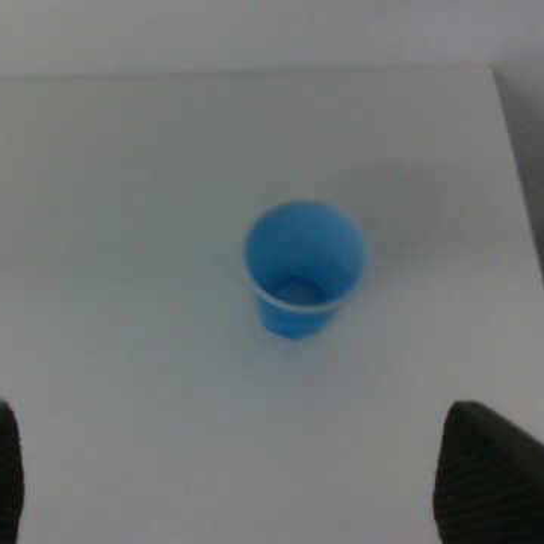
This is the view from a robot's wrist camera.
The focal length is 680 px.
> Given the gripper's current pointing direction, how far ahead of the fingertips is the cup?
~30.5 cm
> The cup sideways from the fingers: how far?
6.4 cm to the right
